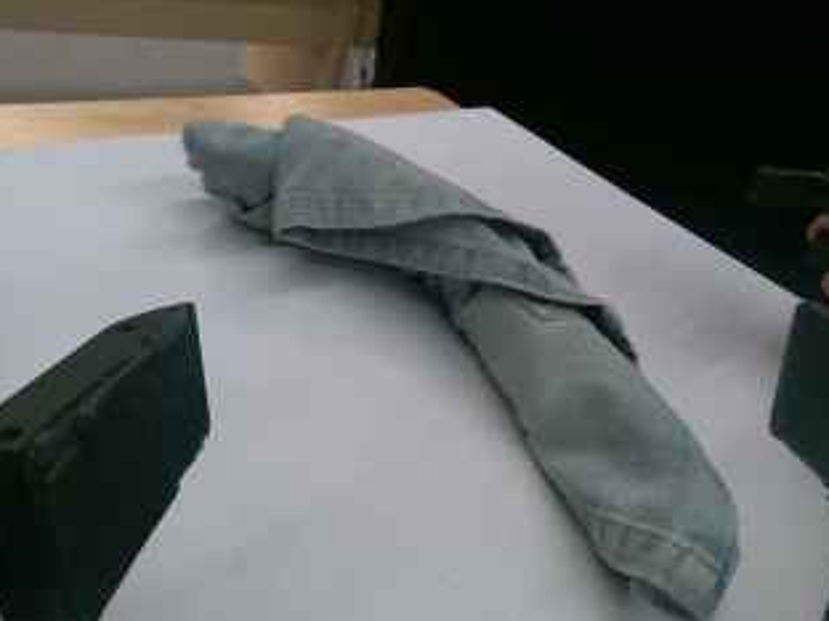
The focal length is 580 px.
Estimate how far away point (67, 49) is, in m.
1.83
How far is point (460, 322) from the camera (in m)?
0.33
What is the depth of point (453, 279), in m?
0.33
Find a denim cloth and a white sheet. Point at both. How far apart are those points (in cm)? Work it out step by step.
Denim cloth: at (328, 189), depth ≈ 32.8 cm
White sheet: at (368, 516), depth ≈ 24.3 cm
Offset across the image ≈ 15.9 cm
Depth offset = 32.8 − 24.3 = 8.5 cm
Distance = √(offset across the image² + depth offset²) = √(15.9² + 8.5²) = 18.0 cm
